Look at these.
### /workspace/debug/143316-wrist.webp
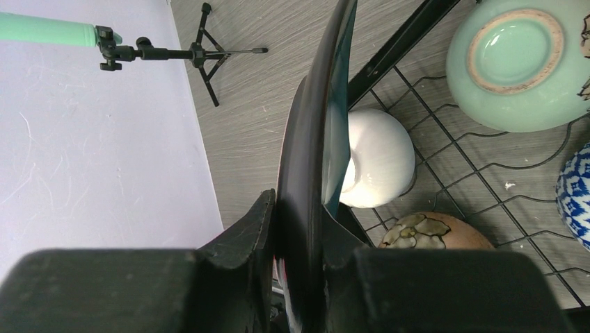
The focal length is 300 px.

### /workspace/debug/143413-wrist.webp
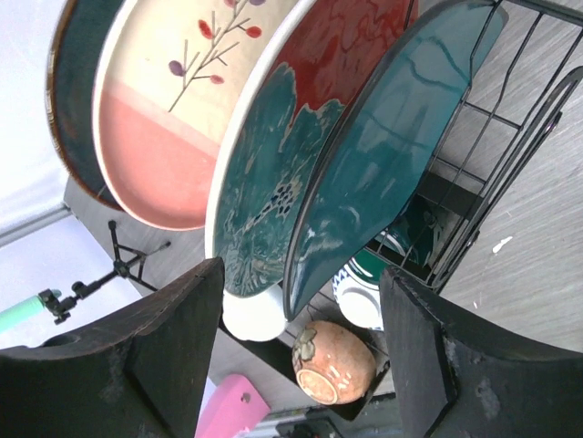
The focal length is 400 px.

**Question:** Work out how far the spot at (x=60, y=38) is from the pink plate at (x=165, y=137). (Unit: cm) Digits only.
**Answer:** 7.2

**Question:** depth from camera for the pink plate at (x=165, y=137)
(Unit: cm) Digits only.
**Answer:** 24.4

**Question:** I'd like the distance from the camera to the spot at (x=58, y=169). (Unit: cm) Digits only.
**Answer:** 88.8

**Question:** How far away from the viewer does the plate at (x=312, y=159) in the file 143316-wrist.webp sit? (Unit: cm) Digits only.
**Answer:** 9.9

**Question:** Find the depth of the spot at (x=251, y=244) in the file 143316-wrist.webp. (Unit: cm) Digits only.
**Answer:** 8.4

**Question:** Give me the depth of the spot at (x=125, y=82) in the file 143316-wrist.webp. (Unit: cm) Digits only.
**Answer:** 67.2

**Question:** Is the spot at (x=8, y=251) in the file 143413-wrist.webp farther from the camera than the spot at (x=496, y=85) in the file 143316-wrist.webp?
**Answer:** yes

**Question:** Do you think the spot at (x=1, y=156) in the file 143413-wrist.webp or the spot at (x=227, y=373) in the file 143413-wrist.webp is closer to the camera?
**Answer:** spot at (x=1, y=156) in the file 143413-wrist.webp

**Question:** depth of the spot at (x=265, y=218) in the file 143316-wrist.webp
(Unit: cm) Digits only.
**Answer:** 10.7

